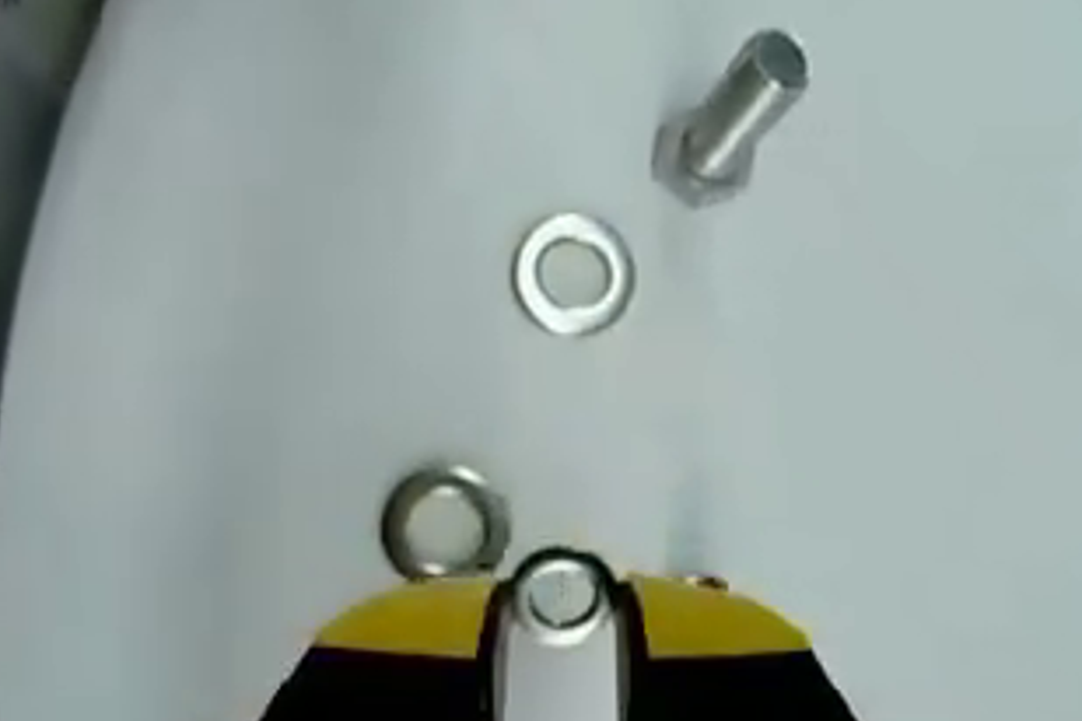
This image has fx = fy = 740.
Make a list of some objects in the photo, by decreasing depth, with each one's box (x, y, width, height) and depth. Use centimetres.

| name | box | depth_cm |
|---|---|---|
| silver metal washer | [515, 214, 119, 122] | 22.0 |
| silver metal washer | [378, 466, 133, 115] | 19.3 |
| silver metal washer | [508, 546, 105, 102] | 12.9 |

